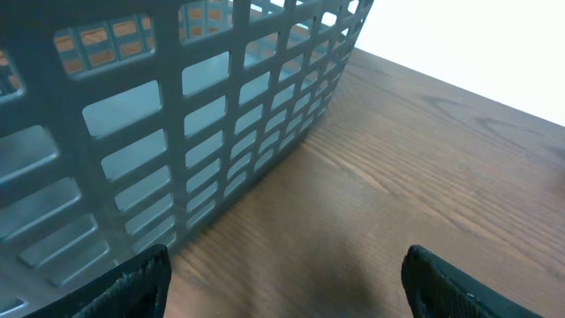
Input: Suppose you drive the end effector forward by 2.1 centimetres. Would you still come up short of the grey basket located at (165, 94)?
Output: Yes
Input: Does the grey basket appear on the left or right relative to the tool tip?
Output: left
Input: Is it an upward or downward move in the gripper's image to point at the grey basket?
Output: up
